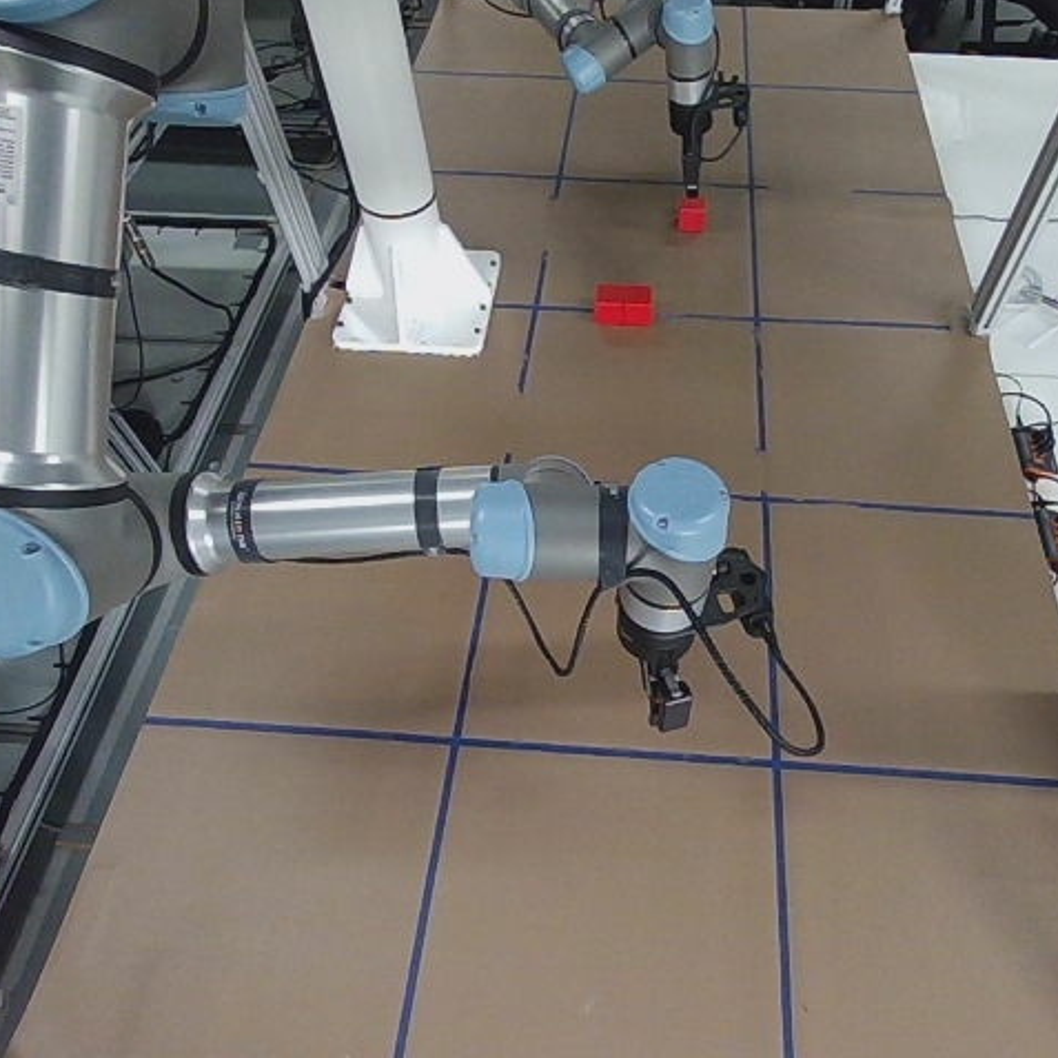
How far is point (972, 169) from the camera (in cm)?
192.2
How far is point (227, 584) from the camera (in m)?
1.151
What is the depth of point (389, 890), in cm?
92.7
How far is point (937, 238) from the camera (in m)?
1.604
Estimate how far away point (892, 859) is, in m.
0.946
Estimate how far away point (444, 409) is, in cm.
134.3
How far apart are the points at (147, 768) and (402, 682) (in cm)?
31.7
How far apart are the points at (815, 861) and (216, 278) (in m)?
2.529
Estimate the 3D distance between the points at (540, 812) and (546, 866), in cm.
6.1
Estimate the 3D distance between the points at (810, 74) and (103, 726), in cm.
226.1
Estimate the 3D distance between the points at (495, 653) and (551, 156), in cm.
117.3
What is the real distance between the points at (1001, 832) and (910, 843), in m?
0.109
